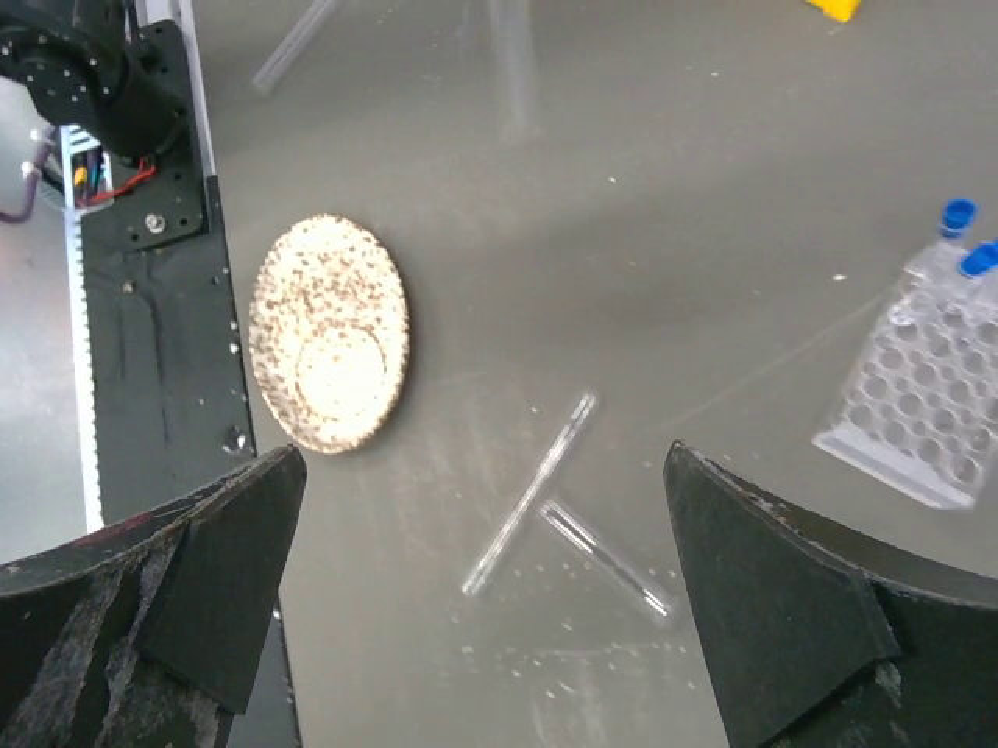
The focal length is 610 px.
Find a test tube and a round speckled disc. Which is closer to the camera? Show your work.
Test tube: at (490, 560), depth: about 38.1 cm
Round speckled disc: at (328, 310), depth: about 42.7 cm
Compare the depths: 38.1 < 42.7
Closer to the camera: test tube
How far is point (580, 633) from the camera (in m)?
0.36
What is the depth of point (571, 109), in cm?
43.9
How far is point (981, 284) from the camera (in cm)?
35.2
